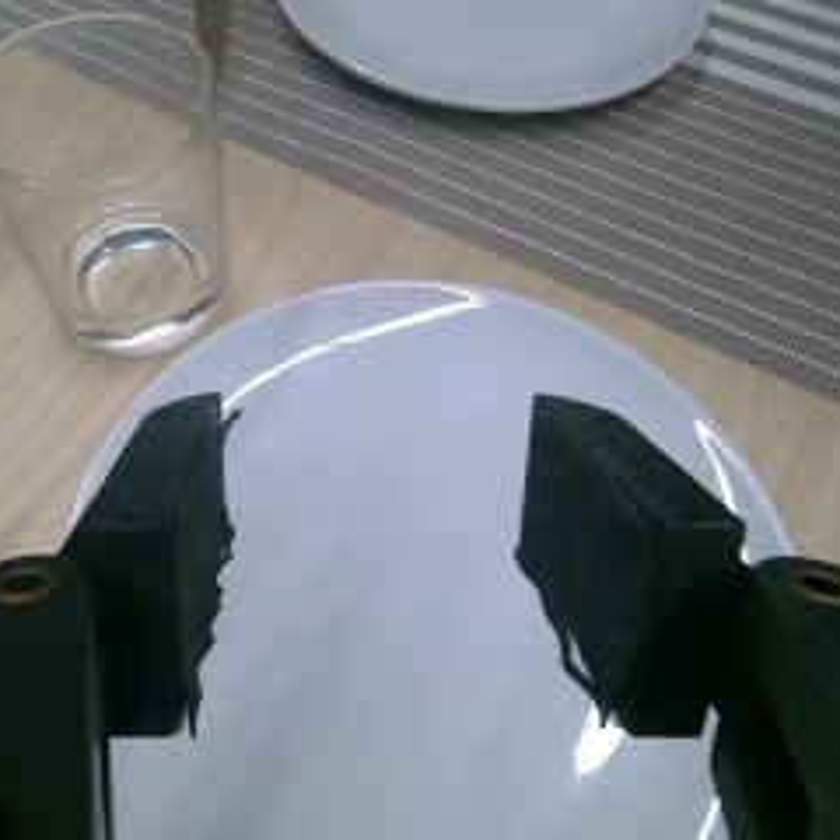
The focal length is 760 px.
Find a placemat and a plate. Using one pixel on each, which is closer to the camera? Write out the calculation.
Placemat: pixel (733, 201), depth ≈ 30.6 cm
Plate: pixel (519, 57), depth ≈ 34.1 cm
Depths: 30.6 < 34.1
Answer: placemat
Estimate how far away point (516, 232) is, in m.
0.30
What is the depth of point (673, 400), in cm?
23.3
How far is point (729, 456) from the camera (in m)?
0.22
